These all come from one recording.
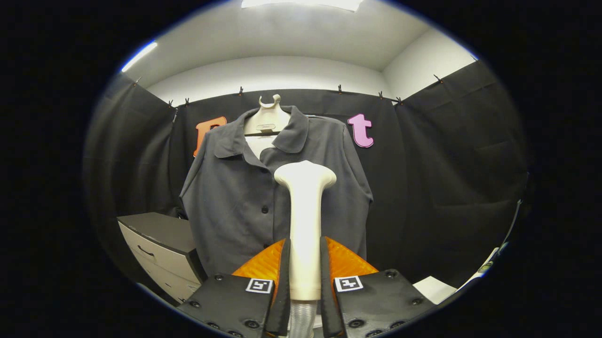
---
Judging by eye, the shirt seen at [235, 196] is 33.0 cm from the camera.
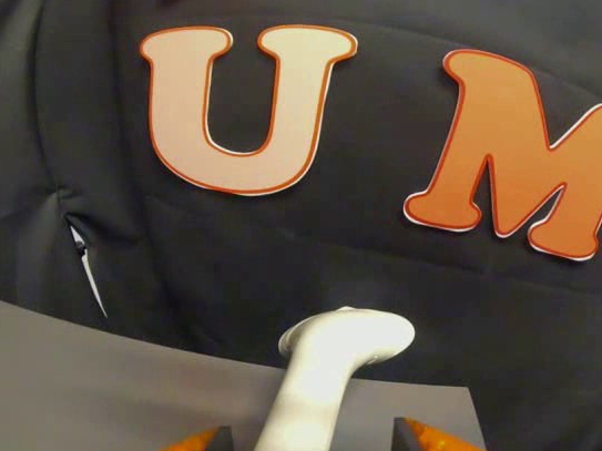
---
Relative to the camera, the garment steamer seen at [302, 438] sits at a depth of 12.9 cm.
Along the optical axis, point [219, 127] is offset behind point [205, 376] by 35.7 cm.
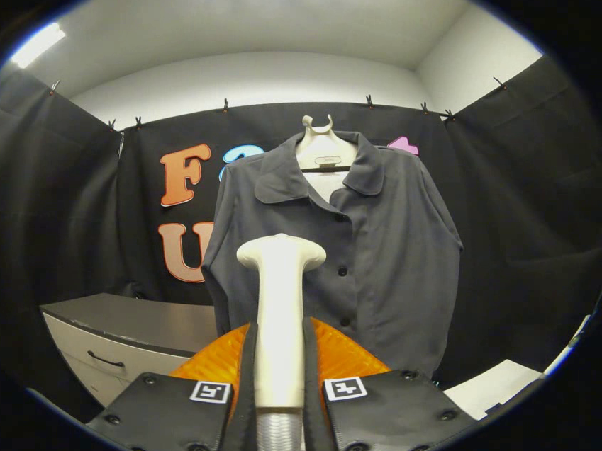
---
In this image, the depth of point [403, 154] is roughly 45.2 cm.
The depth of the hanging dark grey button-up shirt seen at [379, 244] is 39.0 cm.
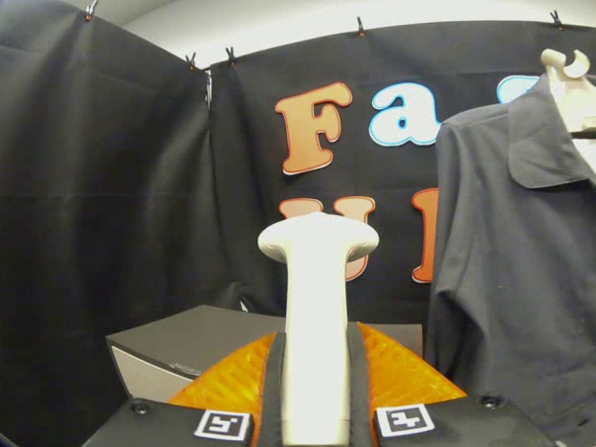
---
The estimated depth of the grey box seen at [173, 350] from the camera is 48.5 cm.
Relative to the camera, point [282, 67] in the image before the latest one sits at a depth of 134.5 cm.
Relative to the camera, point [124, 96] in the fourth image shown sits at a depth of 81.5 cm.
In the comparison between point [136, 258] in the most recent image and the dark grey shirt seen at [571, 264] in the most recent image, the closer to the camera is the dark grey shirt seen at [571, 264] in the most recent image.
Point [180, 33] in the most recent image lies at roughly 151.4 cm from the camera.
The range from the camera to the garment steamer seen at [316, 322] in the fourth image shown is 13.4 cm.
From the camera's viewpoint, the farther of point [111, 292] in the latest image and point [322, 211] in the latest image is point [322, 211] in the latest image.
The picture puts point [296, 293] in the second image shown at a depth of 64.9 cm.
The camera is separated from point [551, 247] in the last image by 26.3 cm.
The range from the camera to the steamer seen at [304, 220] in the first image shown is 14.5 cm.
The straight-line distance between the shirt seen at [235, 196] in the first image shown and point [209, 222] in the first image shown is 11.1 cm.
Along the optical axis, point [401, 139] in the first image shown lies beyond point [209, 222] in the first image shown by 73.4 cm.
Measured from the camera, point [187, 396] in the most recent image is 8.4 cm away.
